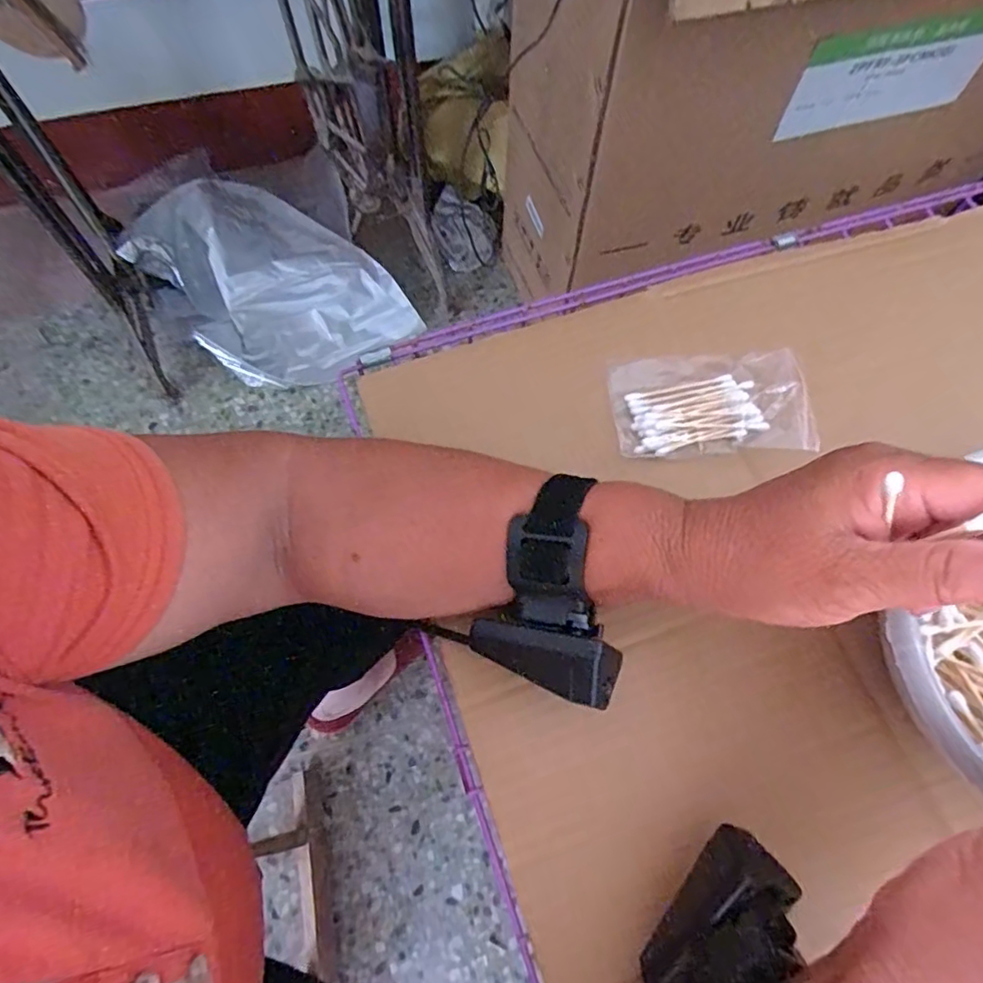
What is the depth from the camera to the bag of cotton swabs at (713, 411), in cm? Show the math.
Edges: (611, 410), (809, 396)
Physical span across the view: about 12.0 cm
Span in pixels = sqrt((809 - 611)^2 + (410 - 396)^2) = 198 px
Focal length: about 600 px
Depth = focal length * physical span / span in pixels = 600 * 12.0 / 198 = 36.4 cm
